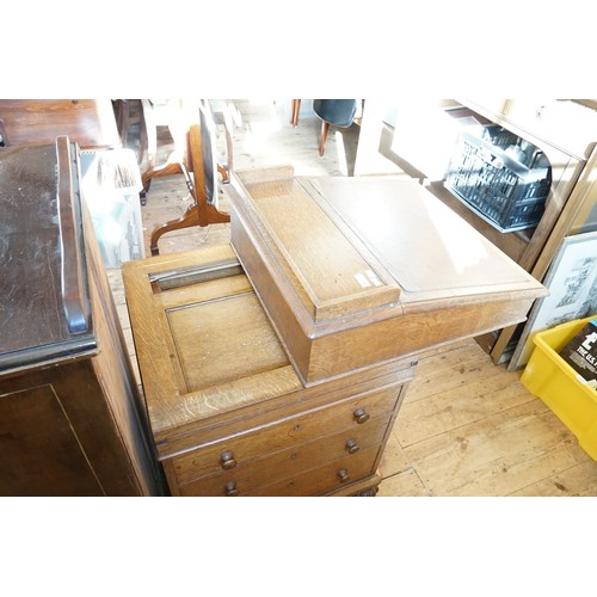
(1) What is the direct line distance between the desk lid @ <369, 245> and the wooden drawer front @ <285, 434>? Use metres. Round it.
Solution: Around 0.4 meters, point to point.
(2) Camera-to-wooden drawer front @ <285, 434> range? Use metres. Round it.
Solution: Depth: 1.2 meters.
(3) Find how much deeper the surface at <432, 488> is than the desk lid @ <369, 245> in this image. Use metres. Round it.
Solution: Around 0.5 meters deeper.
